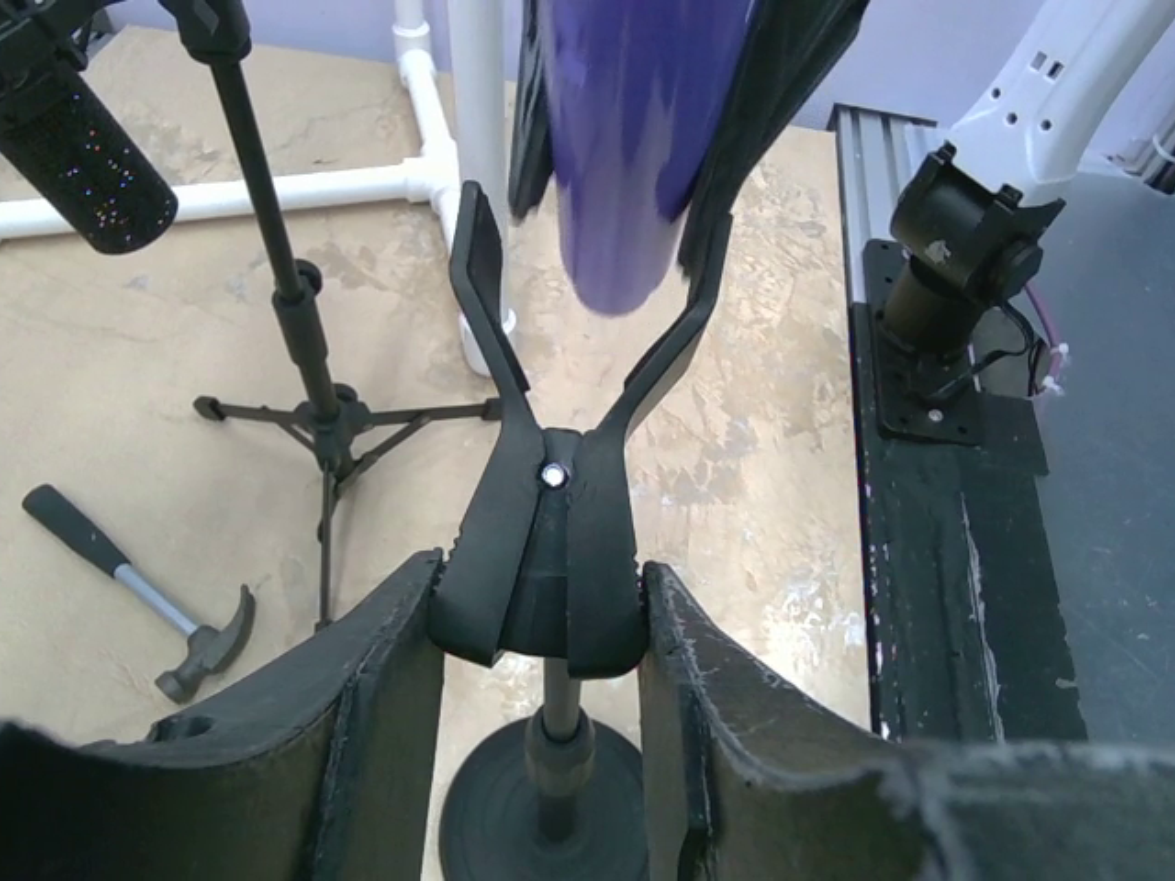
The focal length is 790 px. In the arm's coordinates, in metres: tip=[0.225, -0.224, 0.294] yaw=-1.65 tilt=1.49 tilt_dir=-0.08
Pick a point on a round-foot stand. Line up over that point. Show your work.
Round-foot stand: at (502, 815)
Where the gripper would land: (544, 576)
Gap right in the picture: about -0.022 m
Gap up in the picture: about 0.016 m, ignoring height (the point only appears below the landing spot because of the viewpoint)
Picture right, in the arm's axes = (cos(yaw), sin(yaw)) = (cos(-1.65), sin(-1.65)) = (-0.079, -0.997)
Picture up, in the arm's axes = (-sin(yaw), cos(yaw)) = (0.997, -0.079)
Move = gap right * picture right + gap up * picture up = -0.022 * (-0.079, -0.997) + 0.016 * (0.997, -0.079) = (0.018, 0.021) m
Target = tip + move = (0.225, -0.224) + (0.018, 0.021) = (0.243, -0.203) m
Distance to move = sqrt(0.018^2 + 0.021^2) = 0.028 m
Lined up before the move (within 0.02 m)? 0.028 >= 0.02, so no
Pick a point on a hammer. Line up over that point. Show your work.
Hammer: at (215, 646)
Where the gripper would land: (544, 576)
Gap right in the picture: about -0.174 m
Gap up in the picture: about 0.094 m, ignoring height (the point only appears below the landing spot because of the viewpoint)
Picture right, in the arm's axes = (cos(yaw), sin(yaw)) = (cos(-1.65), sin(-1.65)) = (-0.079, -0.997)
Picture up, in the arm's axes = (-sin(yaw), cos(yaw)) = (0.997, -0.079)
Move = gap right * picture right + gap up * picture up = -0.174 * (-0.079, -0.997) + 0.094 * (0.997, -0.079) = (0.107, 0.166) m
Target = tip + move = (0.225, -0.224) + (0.107, 0.166) = (0.332, -0.058) m
Distance to move = sqrt(0.107^2 + 0.166^2) = 0.197 m
Lined up before the move (within 0.02 m)? 0.197 >= 0.02, so no
